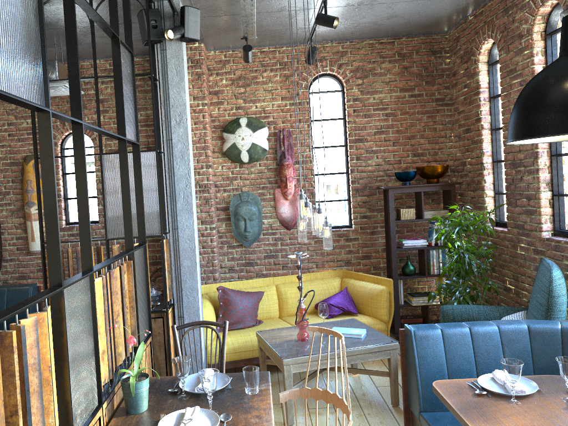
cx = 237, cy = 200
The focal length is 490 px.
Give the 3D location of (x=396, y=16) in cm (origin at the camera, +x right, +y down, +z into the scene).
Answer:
(154, -179, 477)

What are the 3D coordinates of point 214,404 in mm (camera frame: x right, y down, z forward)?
(-109, 978, 2347)

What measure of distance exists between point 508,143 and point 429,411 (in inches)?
68.2

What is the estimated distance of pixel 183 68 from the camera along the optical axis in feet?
13.2

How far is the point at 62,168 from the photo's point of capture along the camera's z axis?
5.68 m

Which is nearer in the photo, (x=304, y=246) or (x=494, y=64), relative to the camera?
(x=494, y=64)

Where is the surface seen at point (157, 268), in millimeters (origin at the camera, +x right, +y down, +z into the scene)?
(-912, 777, 5600)

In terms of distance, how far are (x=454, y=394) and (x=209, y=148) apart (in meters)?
3.43

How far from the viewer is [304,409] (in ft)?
12.5

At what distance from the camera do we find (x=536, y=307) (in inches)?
132

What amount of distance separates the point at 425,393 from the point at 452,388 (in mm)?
434

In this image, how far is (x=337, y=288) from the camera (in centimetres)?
530

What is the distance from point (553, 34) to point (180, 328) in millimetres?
3549

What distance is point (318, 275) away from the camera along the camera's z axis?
544 cm

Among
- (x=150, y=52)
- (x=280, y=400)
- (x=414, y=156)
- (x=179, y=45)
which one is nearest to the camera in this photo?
(x=280, y=400)

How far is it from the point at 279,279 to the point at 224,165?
4.62 ft

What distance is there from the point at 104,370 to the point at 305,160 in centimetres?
370

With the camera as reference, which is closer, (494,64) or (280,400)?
(280,400)

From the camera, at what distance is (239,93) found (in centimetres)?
551

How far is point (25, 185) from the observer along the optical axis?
5.53 metres

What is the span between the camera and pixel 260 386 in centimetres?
252

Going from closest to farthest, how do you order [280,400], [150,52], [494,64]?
[280,400]
[150,52]
[494,64]
